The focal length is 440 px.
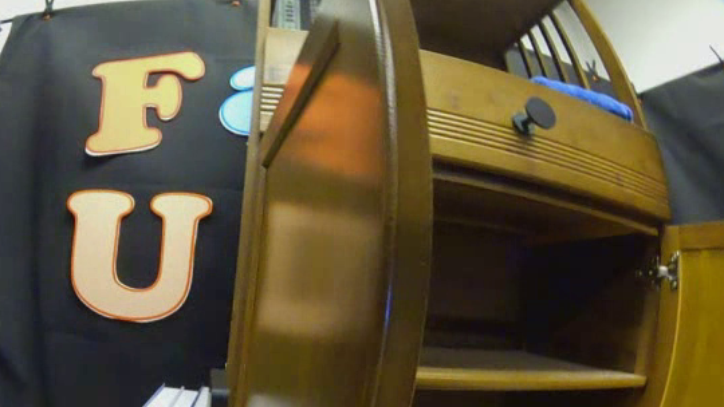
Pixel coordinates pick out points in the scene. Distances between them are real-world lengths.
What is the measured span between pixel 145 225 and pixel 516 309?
2.522 feet

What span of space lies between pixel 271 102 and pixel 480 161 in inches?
8.06

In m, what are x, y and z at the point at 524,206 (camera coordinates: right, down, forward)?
(0.200, -0.006, 0.500)

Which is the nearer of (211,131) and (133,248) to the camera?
(133,248)

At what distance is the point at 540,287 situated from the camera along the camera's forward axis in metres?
0.766

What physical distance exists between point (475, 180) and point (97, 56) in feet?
3.112

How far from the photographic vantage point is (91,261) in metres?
0.756

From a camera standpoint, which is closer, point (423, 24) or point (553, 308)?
point (553, 308)

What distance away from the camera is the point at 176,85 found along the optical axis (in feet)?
2.919

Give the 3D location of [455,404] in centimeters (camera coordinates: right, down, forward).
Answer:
(19.6, 38.8, 69.3)

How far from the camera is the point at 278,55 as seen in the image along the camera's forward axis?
1.300 feet

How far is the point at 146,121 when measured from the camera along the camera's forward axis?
2.791ft

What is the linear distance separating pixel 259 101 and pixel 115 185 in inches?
23.74

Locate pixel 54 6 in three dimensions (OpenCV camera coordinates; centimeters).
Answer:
(-79.1, -74.6, 92.2)

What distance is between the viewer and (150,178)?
82.5cm

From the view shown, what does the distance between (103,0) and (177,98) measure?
1.666 ft

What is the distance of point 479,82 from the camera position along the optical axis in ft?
1.488

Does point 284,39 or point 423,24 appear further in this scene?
point 423,24

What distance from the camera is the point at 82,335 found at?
0.725m

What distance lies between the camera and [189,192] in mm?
839

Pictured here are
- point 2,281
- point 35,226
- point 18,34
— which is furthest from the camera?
point 18,34

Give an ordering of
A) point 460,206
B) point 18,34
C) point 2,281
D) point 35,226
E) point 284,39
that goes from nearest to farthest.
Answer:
1. point 284,39
2. point 460,206
3. point 2,281
4. point 35,226
5. point 18,34

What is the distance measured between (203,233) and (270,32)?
55.7 centimetres
